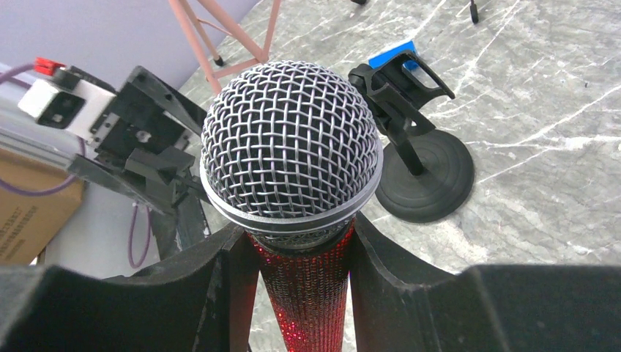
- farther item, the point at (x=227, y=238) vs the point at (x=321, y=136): the point at (x=227, y=238)
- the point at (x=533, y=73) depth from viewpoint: 354 mm
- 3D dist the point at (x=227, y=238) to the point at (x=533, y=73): 395 mm
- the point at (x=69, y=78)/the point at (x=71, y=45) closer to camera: the point at (x=69, y=78)
